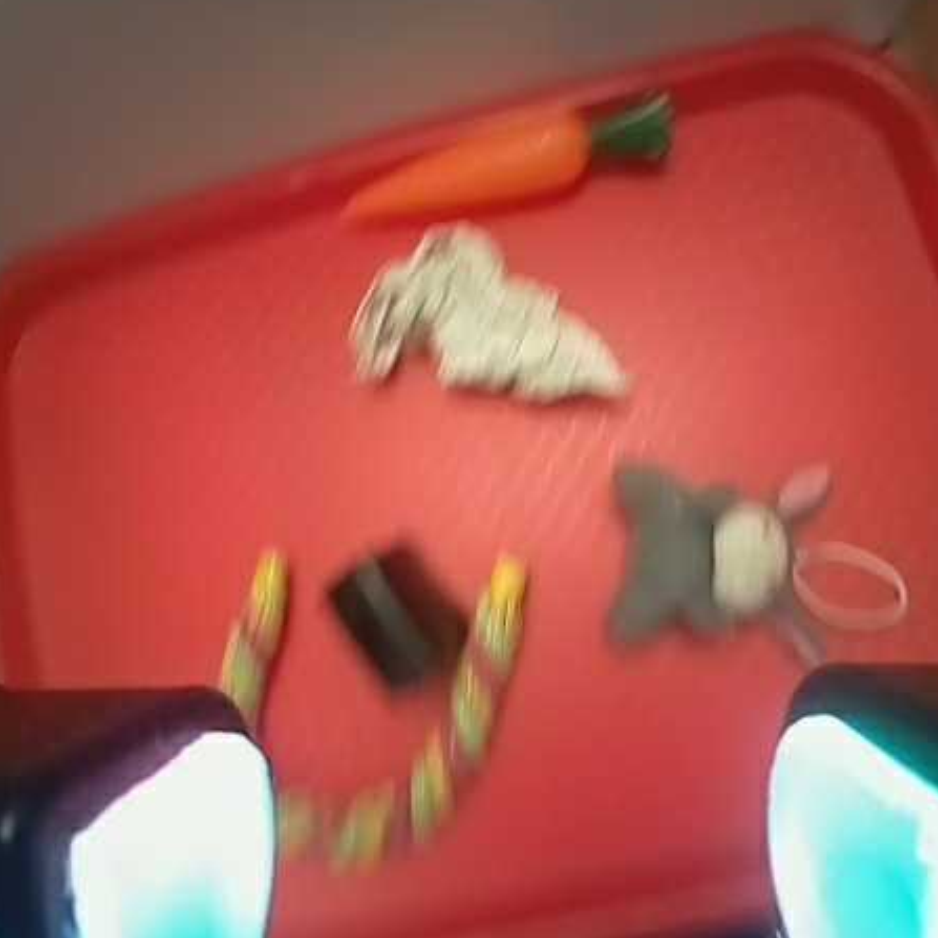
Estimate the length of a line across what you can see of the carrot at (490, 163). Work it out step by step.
True span ≈ 12.0 cm
Edge pixels: (367, 185), (667, 133)
Span in pixels = √((667 − 367)² + (185 − 133)²) = 304 px
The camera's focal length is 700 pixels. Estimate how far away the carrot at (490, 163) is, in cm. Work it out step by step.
Distance from the camera = focal length × true span / span in pixels = 700 × 12.0 / 304 = 27.6 cm
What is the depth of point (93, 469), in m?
0.282
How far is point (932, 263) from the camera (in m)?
0.255
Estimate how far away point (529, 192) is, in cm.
27.0
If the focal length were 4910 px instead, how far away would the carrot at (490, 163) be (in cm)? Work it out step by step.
Distance from the camera = focal length × true span / span in pixels = 4910 × 12.0 / 304 = 193.8 cm
